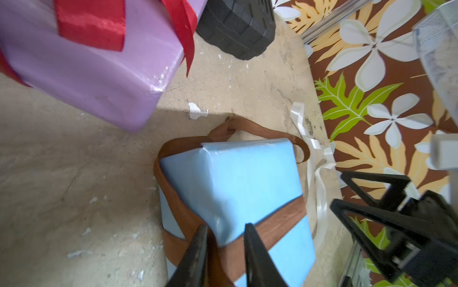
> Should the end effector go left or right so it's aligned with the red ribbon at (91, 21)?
left
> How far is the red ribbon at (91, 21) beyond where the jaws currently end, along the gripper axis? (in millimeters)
11
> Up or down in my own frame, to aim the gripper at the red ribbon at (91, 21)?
up
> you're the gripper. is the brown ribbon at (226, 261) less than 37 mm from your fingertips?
yes
